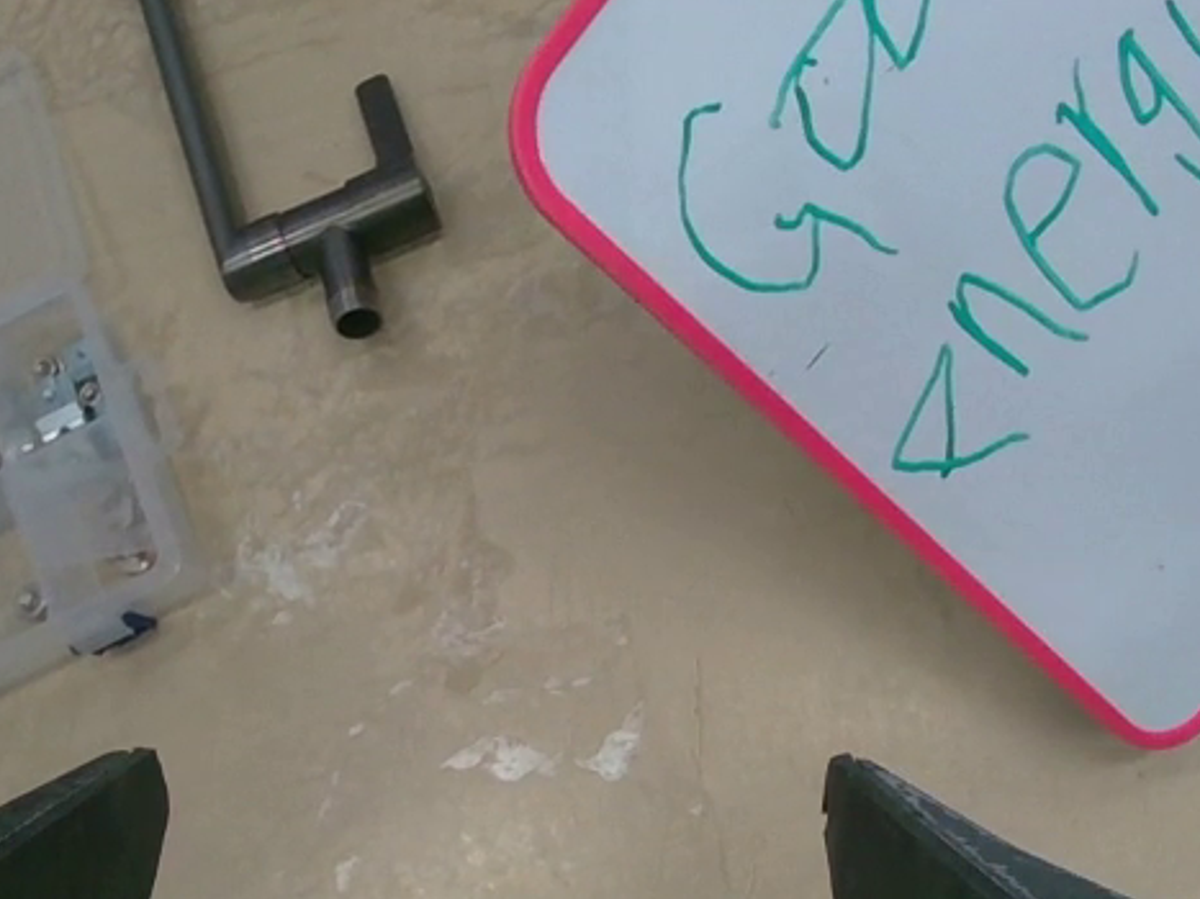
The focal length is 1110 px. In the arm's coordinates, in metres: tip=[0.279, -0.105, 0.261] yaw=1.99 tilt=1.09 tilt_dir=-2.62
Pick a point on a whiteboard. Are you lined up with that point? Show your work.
Whiteboard: pixel (1093, 237)
Spot straight below the gripper: (657, 829)
Offset right in the image ≈ 0.131 m
Offset up in the image ≈ 0.153 m
Image right, in the arm's axes = (cos(yaw), sin(yaw)) = (cos(1.99), sin(1.99)) = (-0.407, 0.913)
Image up, in the arm's axes = (-sin(yaw), cos(yaw)) = (-0.913, -0.407)
Move = offset right × image right + offset up × image up = 0.131 × (-0.407, 0.913) + 0.153 × (-0.913, -0.407) = (-0.193, 0.057) m
New position = tip + move = (0.279, -0.105) + (-0.193, 0.057) = (0.086, -0.048) m
Length of the move = √((-0.193)² + 0.057²) = 0.201 m
Lined up (within 0.02 m)? 0.201 ≥ 0.02, so no
